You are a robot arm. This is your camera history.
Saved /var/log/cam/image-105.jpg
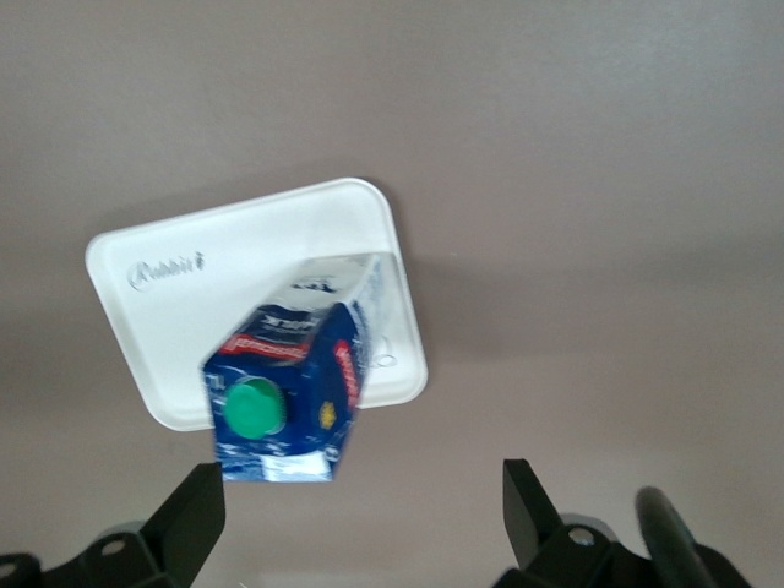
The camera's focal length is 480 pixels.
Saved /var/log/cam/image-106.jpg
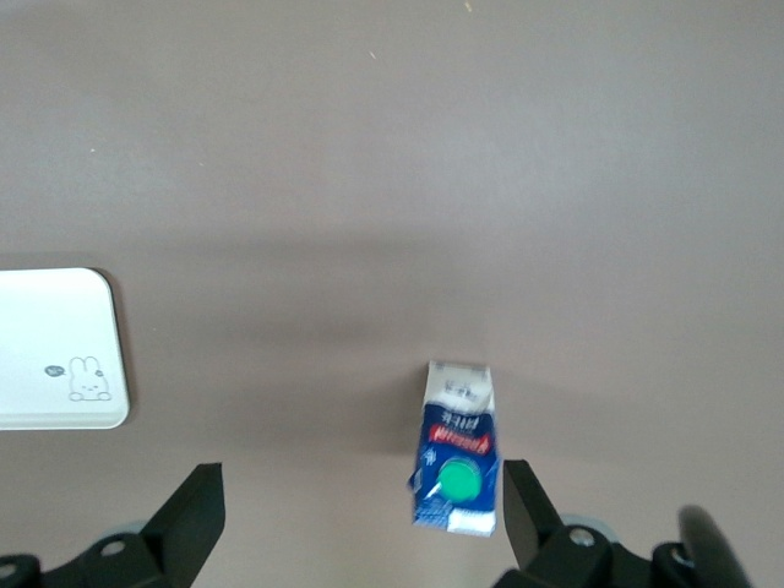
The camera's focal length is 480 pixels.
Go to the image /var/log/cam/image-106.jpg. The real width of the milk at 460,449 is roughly 71mm.
